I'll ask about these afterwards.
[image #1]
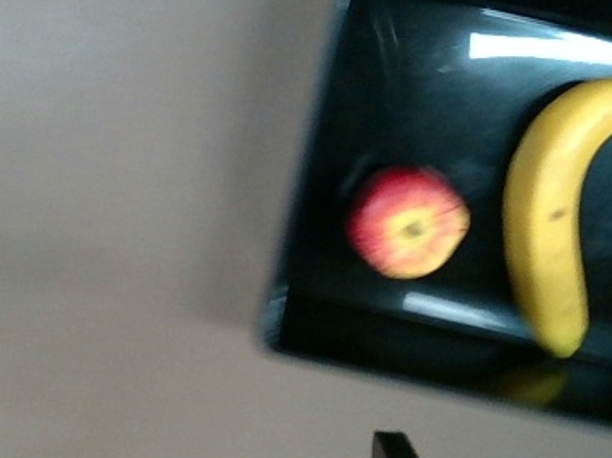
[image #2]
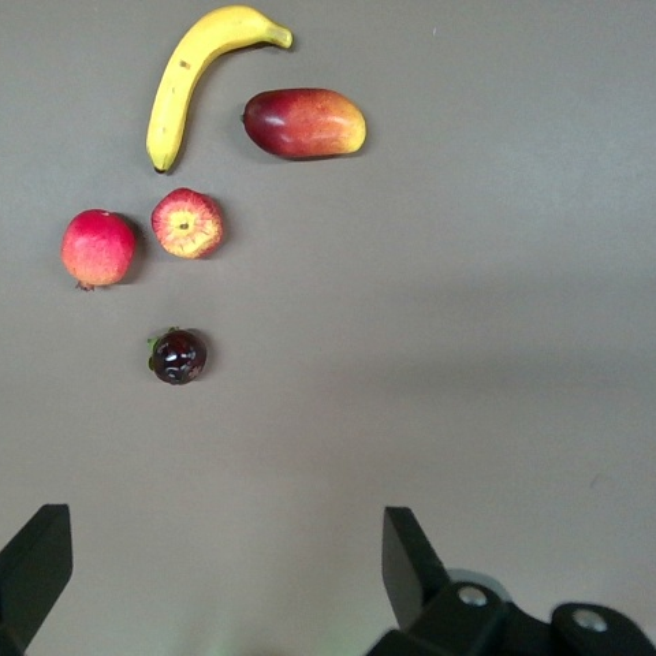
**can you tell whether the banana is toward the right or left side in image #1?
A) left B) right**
B) right

